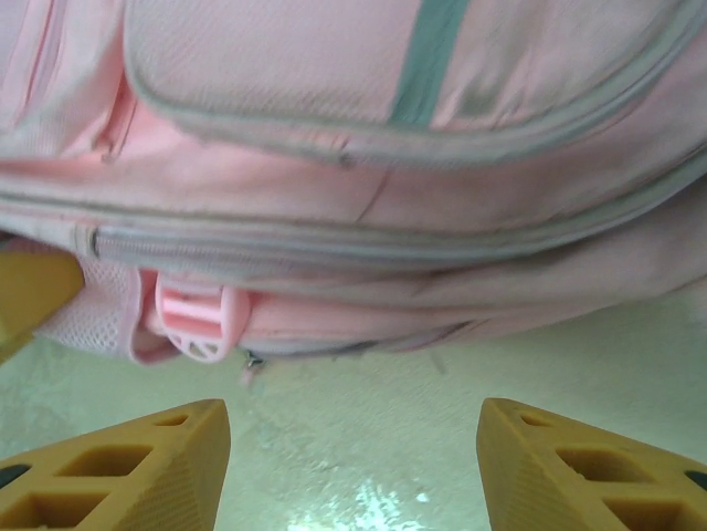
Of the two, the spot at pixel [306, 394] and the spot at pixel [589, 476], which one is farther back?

Between the spot at pixel [306, 394] and the spot at pixel [589, 476], the one lying at greater depth is the spot at pixel [306, 394].

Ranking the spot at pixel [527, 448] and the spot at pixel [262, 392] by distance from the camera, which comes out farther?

For the spot at pixel [527, 448] versus the spot at pixel [262, 392], the deeper object is the spot at pixel [262, 392].

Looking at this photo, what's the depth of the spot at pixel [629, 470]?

The camera's distance to the spot at pixel [629, 470] comes out to 0.067 meters.

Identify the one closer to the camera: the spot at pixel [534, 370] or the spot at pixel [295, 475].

Measured from the camera, the closer of the spot at pixel [534, 370] and the spot at pixel [295, 475] is the spot at pixel [534, 370].

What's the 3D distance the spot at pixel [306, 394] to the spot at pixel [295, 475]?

As the crow flies, the spot at pixel [306, 394] to the spot at pixel [295, 475] is 0.034 meters.

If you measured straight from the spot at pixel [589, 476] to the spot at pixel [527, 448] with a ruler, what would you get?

The distance separating the spot at pixel [589, 476] and the spot at pixel [527, 448] is roughly 0.014 meters.

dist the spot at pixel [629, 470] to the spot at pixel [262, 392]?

The spot at pixel [262, 392] lies at a distance from the spot at pixel [629, 470] of about 0.152 meters.

